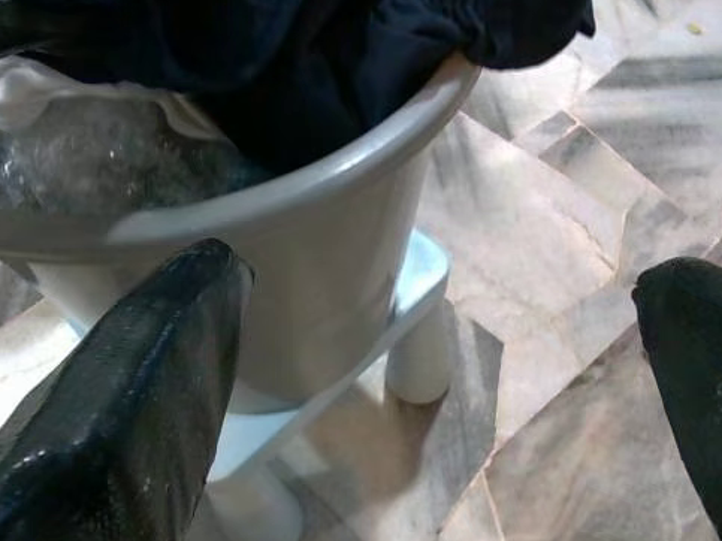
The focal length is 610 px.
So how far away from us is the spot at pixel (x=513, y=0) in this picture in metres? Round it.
About 0.24 metres.
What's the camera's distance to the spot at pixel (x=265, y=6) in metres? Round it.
About 0.22 metres.
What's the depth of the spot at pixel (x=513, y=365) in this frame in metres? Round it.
About 0.83 metres.
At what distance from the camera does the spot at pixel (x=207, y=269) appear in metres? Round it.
About 0.09 metres.
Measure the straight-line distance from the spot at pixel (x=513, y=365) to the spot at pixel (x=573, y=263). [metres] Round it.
About 0.20 metres.
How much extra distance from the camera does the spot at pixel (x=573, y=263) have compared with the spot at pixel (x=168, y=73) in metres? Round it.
About 0.69 metres.
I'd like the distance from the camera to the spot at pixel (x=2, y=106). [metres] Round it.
About 0.24 metres.
